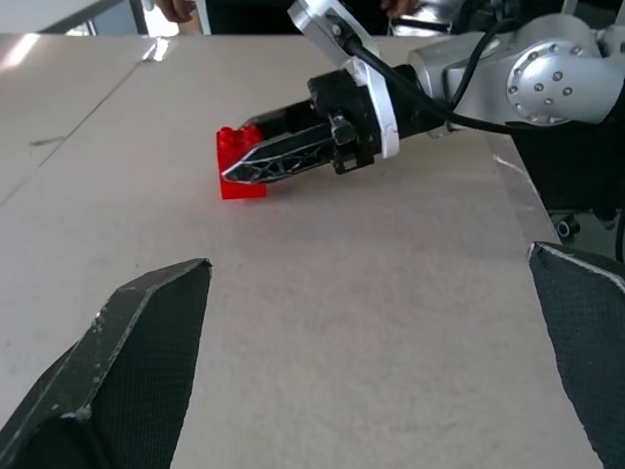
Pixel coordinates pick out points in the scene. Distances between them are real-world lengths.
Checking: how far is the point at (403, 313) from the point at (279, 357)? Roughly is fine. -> 0.07 metres
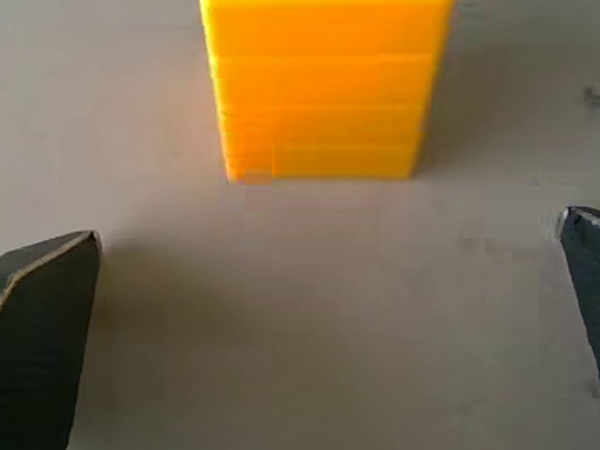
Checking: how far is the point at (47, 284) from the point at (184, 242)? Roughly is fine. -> 0.03 metres
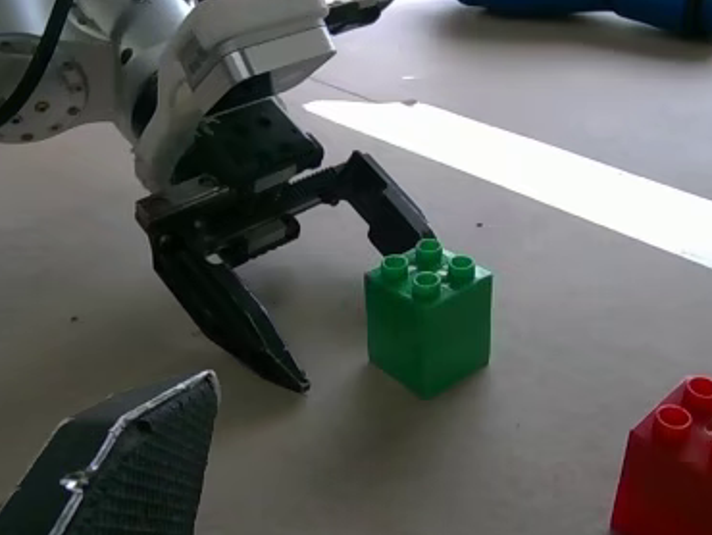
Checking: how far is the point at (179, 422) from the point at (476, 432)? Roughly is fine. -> 0.16 metres
